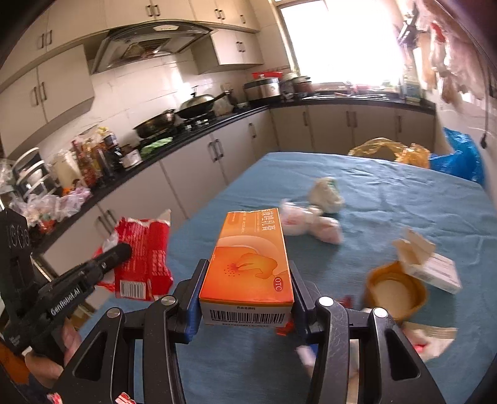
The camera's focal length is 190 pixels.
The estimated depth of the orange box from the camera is 86 mm.
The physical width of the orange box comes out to 44 mm.
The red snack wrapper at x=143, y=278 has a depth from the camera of 149 mm.
